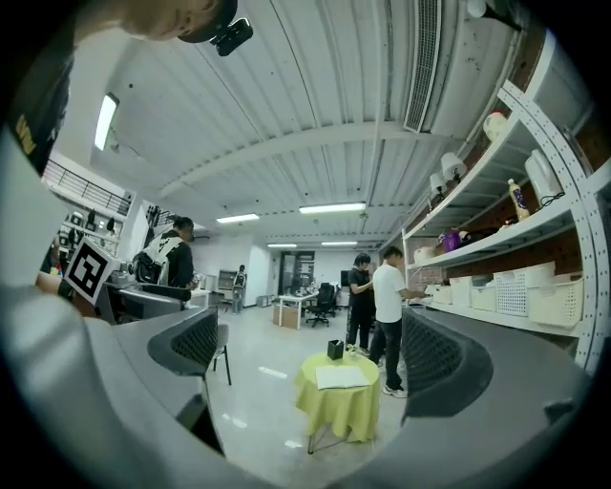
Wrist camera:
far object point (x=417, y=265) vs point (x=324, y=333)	Point (x=324, y=333).
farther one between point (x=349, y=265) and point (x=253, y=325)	Point (x=349, y=265).
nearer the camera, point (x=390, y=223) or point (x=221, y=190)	Point (x=221, y=190).
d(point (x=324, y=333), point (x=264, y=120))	4.05 meters.
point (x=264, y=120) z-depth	1.38 meters.
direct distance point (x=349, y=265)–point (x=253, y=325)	4.30 meters.
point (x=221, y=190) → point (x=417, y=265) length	3.70 meters.
